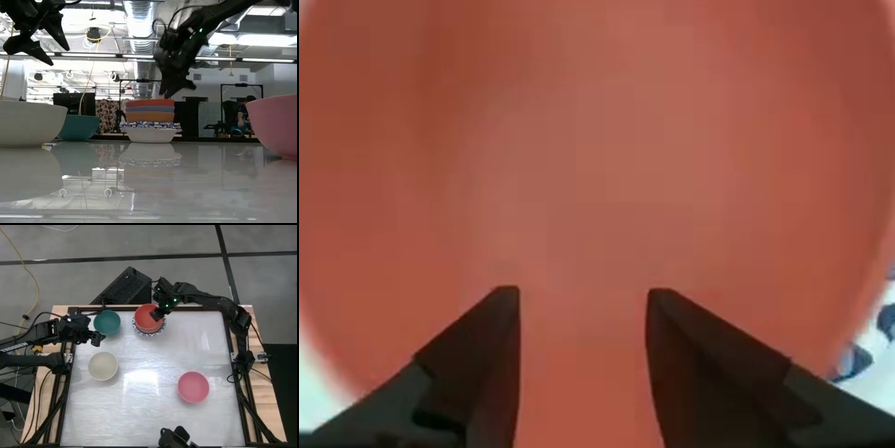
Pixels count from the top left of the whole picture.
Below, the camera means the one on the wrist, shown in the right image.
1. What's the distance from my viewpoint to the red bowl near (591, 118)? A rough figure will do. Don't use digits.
Twenty centimetres.
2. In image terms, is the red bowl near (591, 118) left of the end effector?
No.
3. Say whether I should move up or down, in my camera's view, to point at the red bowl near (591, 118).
Up.
